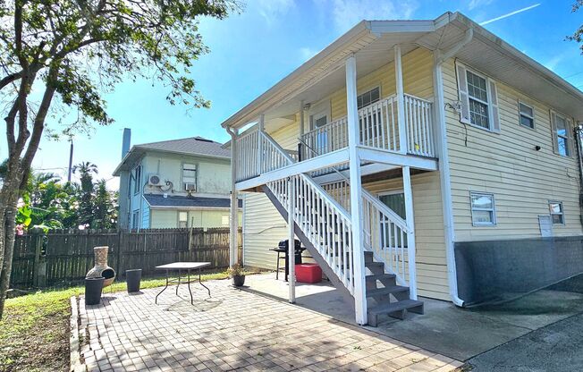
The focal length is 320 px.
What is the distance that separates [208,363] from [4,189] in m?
4.14

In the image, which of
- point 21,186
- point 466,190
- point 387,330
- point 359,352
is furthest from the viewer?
point 466,190

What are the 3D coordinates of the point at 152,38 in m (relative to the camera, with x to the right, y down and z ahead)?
(-2.95, -3.12, 6.84)

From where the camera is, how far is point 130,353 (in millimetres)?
3896

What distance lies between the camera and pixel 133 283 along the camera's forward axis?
7.86 m

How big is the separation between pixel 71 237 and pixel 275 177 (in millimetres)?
6978

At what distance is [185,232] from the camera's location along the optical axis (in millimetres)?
12117

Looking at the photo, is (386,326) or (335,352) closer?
(335,352)

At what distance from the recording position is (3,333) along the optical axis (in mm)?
4852

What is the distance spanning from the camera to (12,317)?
19.0ft

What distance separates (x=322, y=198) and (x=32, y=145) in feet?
16.5

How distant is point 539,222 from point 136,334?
9.68m

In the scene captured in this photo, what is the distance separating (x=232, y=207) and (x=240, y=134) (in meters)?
2.24

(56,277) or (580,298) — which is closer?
(580,298)

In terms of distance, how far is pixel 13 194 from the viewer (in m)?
5.04

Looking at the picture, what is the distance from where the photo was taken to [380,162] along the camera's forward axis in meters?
5.56

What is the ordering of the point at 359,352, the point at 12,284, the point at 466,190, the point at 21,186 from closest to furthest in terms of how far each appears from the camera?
the point at 359,352
the point at 21,186
the point at 466,190
the point at 12,284

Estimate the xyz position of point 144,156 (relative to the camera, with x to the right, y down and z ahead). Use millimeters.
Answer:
(-7990, -1579, 17500)

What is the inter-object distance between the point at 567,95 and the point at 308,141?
289 inches

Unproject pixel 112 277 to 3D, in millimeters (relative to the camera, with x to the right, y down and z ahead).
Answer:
(-4448, 2274, 7992)

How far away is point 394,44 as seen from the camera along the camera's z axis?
6.21 m

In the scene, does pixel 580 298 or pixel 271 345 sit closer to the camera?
pixel 271 345

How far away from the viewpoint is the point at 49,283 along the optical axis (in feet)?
30.7
